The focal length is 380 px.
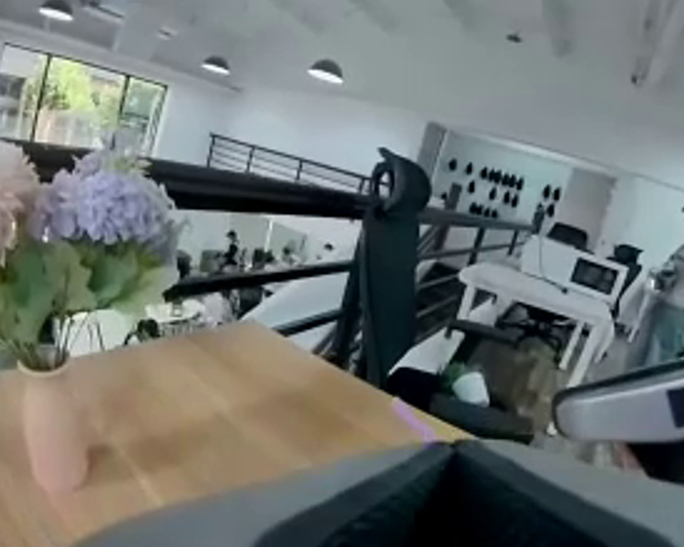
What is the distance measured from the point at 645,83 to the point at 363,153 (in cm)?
445.8

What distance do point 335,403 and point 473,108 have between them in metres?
5.701

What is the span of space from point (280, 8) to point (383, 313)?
6.564 meters

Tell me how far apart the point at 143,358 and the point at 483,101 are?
5.793 m

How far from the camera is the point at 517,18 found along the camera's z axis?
13.901 feet

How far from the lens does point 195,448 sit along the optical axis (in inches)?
17.07

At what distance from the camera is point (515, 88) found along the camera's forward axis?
15.778 ft

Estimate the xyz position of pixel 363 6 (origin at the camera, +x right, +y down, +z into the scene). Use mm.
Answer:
(121, -4120, 5177)

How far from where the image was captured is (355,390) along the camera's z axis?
0.629 m

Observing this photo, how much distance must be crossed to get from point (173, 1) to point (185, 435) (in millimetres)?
7730

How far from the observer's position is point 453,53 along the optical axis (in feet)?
17.263

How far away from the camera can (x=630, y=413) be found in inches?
5.80

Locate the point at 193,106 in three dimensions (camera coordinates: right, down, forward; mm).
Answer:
(-3079, -3260, 7332)

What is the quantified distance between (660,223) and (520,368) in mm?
3507

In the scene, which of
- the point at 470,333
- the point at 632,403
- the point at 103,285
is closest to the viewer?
the point at 632,403

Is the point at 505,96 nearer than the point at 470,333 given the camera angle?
No

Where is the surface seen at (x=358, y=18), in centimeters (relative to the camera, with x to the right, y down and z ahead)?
(7.1, -439.8, 588.4)

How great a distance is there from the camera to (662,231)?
153.01 inches

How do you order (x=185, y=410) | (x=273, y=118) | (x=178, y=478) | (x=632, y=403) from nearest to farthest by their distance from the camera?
(x=632, y=403) → (x=178, y=478) → (x=185, y=410) → (x=273, y=118)

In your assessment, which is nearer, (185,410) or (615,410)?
(615,410)

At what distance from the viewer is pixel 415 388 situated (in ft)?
4.304

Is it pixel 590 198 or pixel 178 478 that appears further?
pixel 590 198

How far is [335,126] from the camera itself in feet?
20.956
